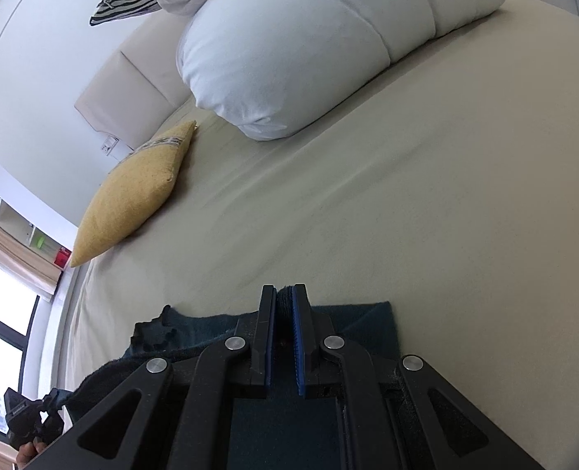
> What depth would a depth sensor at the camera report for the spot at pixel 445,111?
About 205 millimetres.
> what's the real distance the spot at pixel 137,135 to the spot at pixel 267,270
About 1598 millimetres.
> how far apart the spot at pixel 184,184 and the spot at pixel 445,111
About 503 millimetres.
